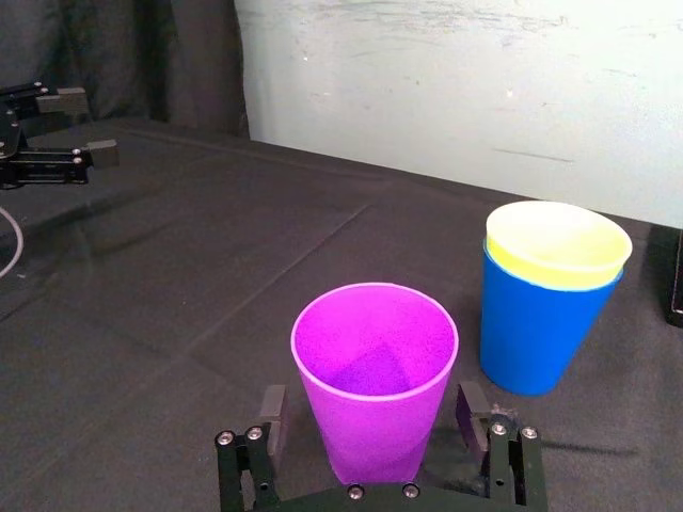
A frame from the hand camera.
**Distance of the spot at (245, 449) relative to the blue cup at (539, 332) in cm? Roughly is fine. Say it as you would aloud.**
Fourteen centimetres.

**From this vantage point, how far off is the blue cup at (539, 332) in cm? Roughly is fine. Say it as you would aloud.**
Twenty centimetres.

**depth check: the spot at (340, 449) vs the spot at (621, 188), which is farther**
The spot at (621, 188).

